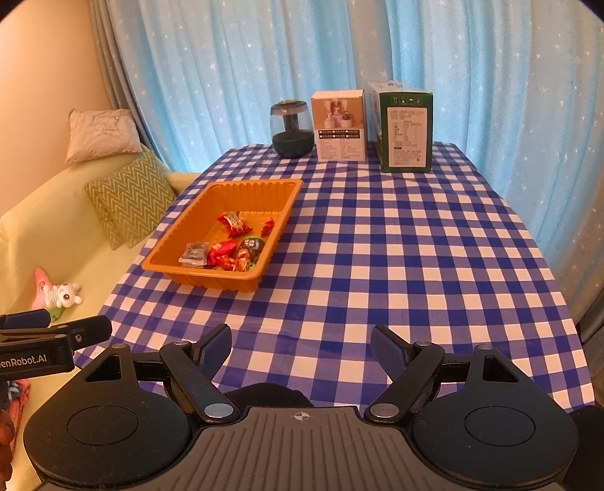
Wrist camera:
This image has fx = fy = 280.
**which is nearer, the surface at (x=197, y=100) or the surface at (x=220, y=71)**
surface at (x=220, y=71)

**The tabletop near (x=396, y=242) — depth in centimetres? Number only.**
46.4

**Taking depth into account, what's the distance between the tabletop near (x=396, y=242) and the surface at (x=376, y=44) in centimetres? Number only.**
64.3

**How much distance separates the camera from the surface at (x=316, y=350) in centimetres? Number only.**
33.7

